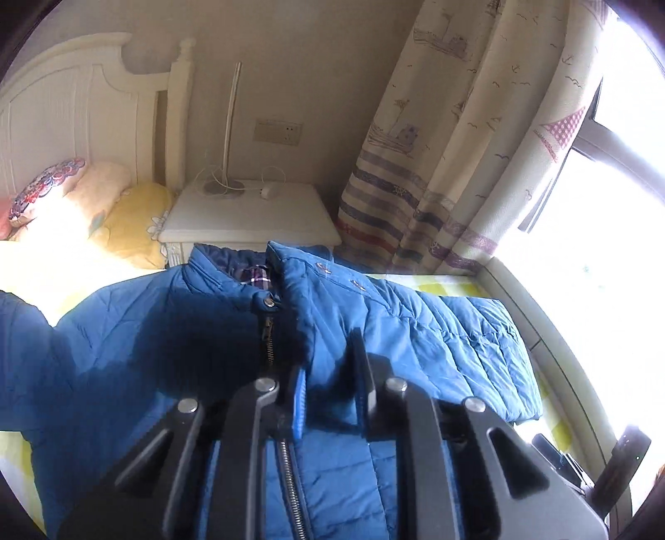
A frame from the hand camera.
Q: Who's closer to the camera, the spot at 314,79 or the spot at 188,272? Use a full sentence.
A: Of the spot at 314,79 and the spot at 188,272, the lower depth value goes to the spot at 188,272.
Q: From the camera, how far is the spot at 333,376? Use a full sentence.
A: The spot at 333,376 lies at roughly 10.5 cm from the camera.
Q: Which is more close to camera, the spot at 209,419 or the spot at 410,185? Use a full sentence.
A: Of the spot at 209,419 and the spot at 410,185, the lower depth value goes to the spot at 209,419.
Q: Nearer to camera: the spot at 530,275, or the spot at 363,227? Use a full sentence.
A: From the camera's viewpoint, the closer of the spot at 530,275 and the spot at 363,227 is the spot at 530,275.
